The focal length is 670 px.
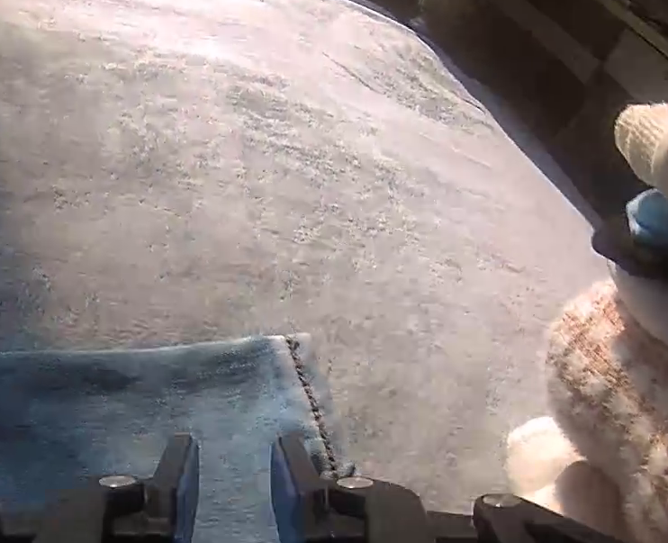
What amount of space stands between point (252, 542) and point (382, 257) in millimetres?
180

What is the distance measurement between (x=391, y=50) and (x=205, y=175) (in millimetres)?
355

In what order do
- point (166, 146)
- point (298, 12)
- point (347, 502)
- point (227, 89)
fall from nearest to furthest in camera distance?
point (347, 502), point (166, 146), point (227, 89), point (298, 12)

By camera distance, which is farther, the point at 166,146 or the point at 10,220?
the point at 166,146

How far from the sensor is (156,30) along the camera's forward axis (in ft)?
1.43

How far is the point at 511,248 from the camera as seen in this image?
423 millimetres

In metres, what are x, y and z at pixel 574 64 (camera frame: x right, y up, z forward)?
(0.427, 0.360, 1.086)

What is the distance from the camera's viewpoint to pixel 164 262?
0.868 ft

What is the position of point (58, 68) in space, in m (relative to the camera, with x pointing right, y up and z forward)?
(-0.150, 0.116, 0.342)

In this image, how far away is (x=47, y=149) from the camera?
0.28 metres

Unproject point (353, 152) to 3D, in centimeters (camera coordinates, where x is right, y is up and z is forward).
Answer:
(1.3, 7.4, 41.6)

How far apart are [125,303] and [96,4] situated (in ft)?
0.97

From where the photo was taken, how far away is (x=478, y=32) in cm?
86.5

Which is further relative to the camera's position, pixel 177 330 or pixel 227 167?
pixel 227 167

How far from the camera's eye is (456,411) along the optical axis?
28.2 centimetres

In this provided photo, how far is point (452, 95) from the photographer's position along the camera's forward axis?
0.61 meters

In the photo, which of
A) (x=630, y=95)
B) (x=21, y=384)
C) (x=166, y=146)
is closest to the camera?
(x=21, y=384)

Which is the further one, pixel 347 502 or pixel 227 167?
pixel 227 167

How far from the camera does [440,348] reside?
0.31 meters

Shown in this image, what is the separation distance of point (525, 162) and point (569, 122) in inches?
23.07

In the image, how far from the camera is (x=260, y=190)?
33.5 cm

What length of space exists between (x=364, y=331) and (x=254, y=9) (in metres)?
0.37

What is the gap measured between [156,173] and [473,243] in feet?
0.64
